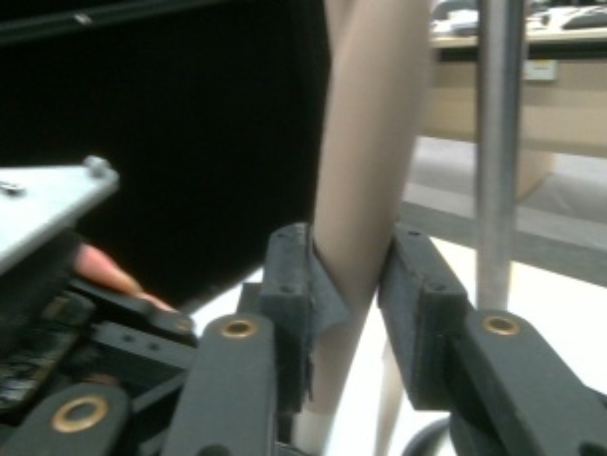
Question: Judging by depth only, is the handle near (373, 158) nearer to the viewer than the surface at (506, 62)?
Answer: Yes.

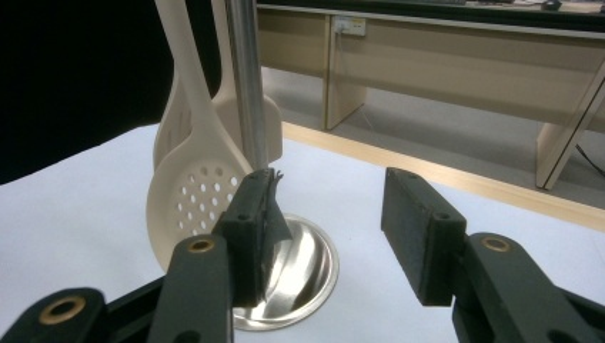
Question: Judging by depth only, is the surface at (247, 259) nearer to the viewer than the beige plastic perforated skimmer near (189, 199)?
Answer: Yes.

